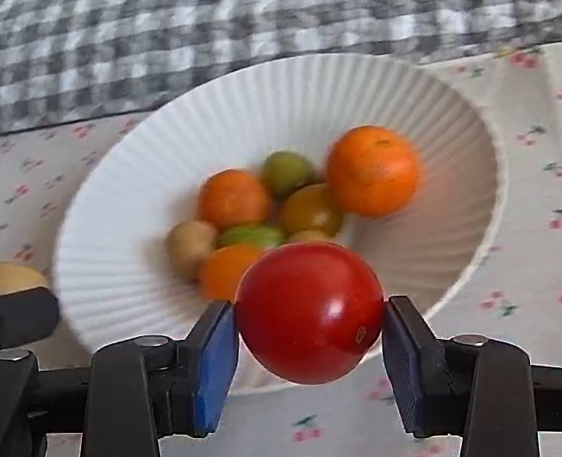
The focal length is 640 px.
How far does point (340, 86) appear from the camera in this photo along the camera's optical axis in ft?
1.141

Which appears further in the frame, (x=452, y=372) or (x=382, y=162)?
(x=382, y=162)

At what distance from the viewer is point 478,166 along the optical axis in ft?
0.883

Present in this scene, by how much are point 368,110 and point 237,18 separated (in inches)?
5.50

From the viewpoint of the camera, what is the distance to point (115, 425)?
75 mm

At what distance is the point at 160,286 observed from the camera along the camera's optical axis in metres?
0.302

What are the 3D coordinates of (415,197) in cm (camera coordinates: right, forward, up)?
(6.2, 29.0, 1.4)

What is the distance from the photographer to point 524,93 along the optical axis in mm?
333

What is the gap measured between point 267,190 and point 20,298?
145mm

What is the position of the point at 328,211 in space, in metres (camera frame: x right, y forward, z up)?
(0.022, 0.295, 0.008)

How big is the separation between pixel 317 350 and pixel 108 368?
5.2 cm

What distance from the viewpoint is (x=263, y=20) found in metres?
0.414

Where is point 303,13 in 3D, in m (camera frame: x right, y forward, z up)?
(0.014, 0.406, 0.141)

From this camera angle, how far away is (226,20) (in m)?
0.425

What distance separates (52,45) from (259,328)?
410 mm

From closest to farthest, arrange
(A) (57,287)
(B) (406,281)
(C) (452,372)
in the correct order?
(C) (452,372), (B) (406,281), (A) (57,287)

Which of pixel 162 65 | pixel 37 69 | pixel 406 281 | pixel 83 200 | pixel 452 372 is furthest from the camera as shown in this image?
pixel 37 69

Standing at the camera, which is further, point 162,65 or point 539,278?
point 162,65

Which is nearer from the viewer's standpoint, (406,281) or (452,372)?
(452,372)

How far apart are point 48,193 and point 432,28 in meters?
0.273

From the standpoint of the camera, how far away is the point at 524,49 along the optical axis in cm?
34.2

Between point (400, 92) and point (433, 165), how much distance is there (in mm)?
53

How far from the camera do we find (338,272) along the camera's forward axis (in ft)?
0.443
